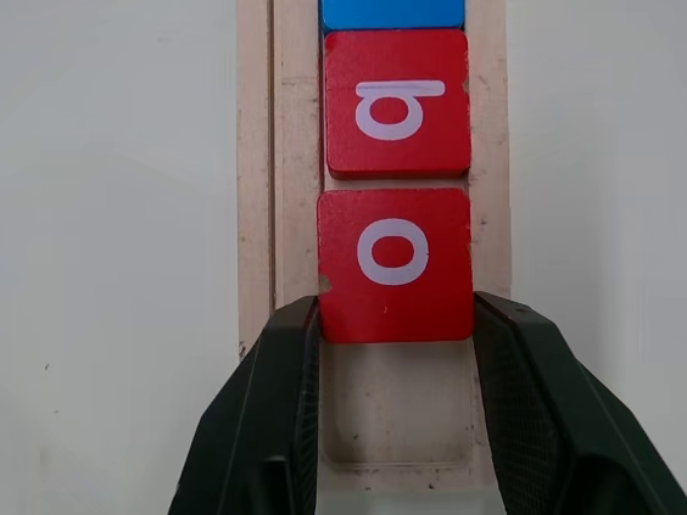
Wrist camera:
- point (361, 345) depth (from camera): 0.105 meters.
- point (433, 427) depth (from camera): 0.105 meters.
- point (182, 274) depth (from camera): 0.116 meters.
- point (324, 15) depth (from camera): 0.101 meters.
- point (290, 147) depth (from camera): 0.111 meters.
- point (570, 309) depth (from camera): 0.116 meters.
